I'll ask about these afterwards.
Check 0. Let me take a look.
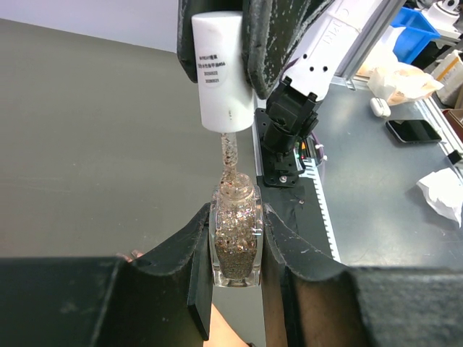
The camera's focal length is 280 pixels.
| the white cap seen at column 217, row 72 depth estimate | 7.4 cm |
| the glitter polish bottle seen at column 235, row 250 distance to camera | 10.4 cm |
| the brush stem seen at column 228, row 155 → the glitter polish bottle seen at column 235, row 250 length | 3.6 cm |
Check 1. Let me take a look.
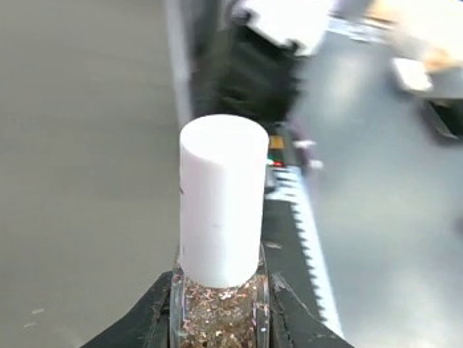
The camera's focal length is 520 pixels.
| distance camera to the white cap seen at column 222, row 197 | 9.0 cm |
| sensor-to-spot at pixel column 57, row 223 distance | 43.7 cm |
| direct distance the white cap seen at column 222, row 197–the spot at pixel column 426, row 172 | 62.8 cm |
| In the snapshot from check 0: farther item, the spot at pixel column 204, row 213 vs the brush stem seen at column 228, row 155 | the spot at pixel column 204, row 213 |
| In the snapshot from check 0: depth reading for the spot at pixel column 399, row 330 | 2.9 cm |
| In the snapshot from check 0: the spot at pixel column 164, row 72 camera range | 62.5 cm |
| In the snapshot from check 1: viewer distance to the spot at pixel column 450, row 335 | 51.2 cm |
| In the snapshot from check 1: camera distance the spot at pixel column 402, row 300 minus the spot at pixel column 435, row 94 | -27.0 cm |
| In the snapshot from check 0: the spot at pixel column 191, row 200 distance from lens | 45.9 cm |
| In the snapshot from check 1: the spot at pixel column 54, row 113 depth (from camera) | 51.3 cm |
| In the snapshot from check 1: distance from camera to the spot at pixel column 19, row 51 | 54.9 cm |
